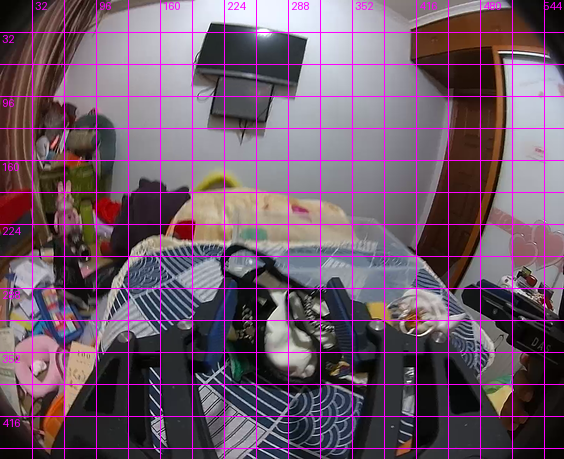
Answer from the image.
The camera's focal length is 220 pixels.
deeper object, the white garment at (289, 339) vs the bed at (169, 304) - The bed.
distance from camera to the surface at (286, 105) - 141 centimeters.
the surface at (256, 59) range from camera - 116 centimeters.
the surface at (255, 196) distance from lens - 87 centimeters.
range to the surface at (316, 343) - 17 centimeters.
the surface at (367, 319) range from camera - 8 centimeters.
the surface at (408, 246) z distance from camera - 228 centimeters.
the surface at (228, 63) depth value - 114 centimeters.
